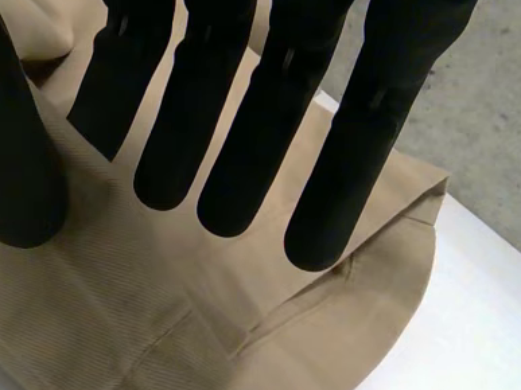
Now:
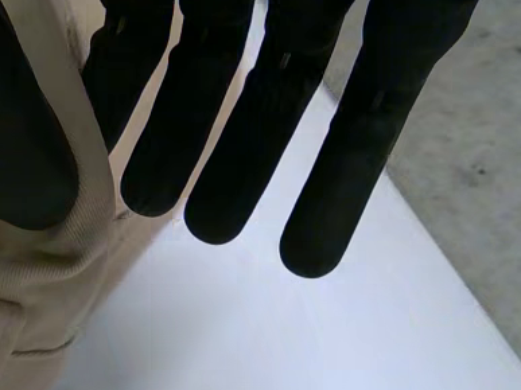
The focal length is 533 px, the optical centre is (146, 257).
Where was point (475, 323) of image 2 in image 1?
[469, 220]
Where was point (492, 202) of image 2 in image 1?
[448, 99]
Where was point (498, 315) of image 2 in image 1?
[485, 212]
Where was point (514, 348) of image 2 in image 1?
[510, 241]
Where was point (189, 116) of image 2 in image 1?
moved
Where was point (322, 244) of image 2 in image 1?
on the gripper
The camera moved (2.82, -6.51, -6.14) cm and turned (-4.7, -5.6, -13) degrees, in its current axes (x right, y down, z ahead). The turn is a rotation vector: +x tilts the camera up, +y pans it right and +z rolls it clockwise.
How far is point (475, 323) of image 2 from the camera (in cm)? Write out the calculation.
Same point in image 1: (469, 220)
Lens distortion: small
With the camera's turn undone = (469, 220) rotated by (4.7, 5.6, 13) degrees = (551, 258)
Shift in x = 551 - 475 = 76 px
Pixels from centre = 551 - 146 = 405 px
Depth = (focal length * move right - pixels from centre * move ahead) / shift = (533 * 2.82 - 405 * (-6.14)) / 76 = (1503.06 - (-2486.7)) / 76 = 3989.76 / 76 = 52.5 cm
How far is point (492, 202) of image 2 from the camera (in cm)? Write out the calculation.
Same point in image 1: (448, 99)
Lens distortion: small
With the camera's turn undone = (448, 99) rotated by (4.7, 5.6, 13) degrees = (566, 124)
Shift in y = 124 - 202 = -78 px
Pixels from centre = 124 - 257 = -133 px
Depth = (focal length * move down - pixels from centre * move ahead) / shift = (533 * (-6.51) - (-133) * (-6.14)) / (-78) = (-3469.83 - 816.62) / (-78) = -4286.45 / (-78) = 55.0 cm
